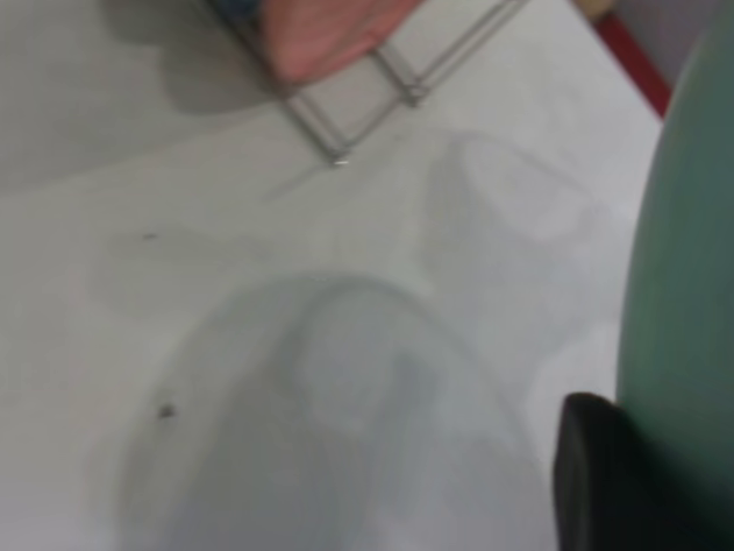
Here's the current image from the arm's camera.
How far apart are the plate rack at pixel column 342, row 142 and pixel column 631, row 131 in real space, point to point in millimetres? 305
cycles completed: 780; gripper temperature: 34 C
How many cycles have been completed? 780 cycles have been completed.
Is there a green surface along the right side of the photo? Yes, there is.
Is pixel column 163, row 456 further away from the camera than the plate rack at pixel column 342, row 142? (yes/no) No
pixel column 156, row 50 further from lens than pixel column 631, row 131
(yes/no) No
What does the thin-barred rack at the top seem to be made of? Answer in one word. Metal
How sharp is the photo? The photo is blurry, with soft edges throughout.
